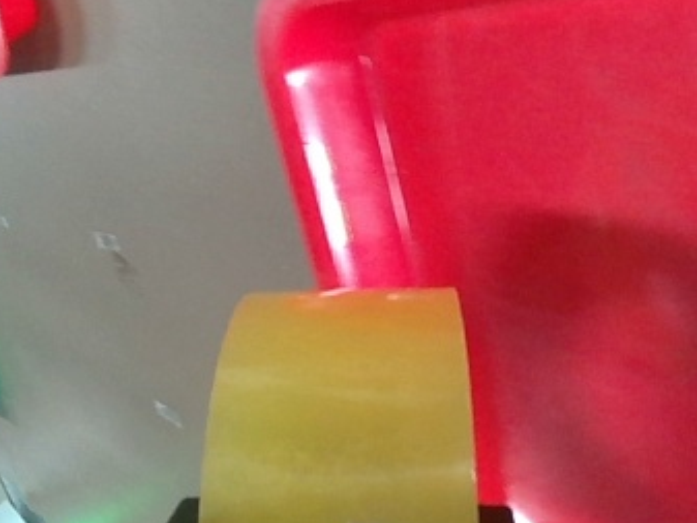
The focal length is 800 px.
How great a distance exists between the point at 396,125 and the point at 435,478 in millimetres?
158

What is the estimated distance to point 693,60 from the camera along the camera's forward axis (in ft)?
0.605

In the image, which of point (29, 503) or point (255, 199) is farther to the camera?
point (29, 503)

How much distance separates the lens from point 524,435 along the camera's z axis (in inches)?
11.25

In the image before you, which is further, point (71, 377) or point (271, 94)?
point (71, 377)

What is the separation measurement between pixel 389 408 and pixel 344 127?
0.147m

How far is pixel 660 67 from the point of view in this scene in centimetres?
19.2

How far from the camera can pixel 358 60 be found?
0.267m

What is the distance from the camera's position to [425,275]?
0.961ft

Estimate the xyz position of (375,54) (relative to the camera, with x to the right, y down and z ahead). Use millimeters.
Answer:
(9, -68, 264)

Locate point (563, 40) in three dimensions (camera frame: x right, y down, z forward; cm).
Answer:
(5.7, -5.9, 20.9)

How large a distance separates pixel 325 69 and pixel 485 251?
0.080 metres

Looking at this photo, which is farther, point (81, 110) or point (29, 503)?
point (29, 503)

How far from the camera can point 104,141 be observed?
461 mm

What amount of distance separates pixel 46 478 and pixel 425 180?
0.858 meters

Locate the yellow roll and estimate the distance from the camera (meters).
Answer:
[340, 503], 0.138 meters

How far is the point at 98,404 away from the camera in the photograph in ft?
2.254

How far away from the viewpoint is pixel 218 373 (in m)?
0.156
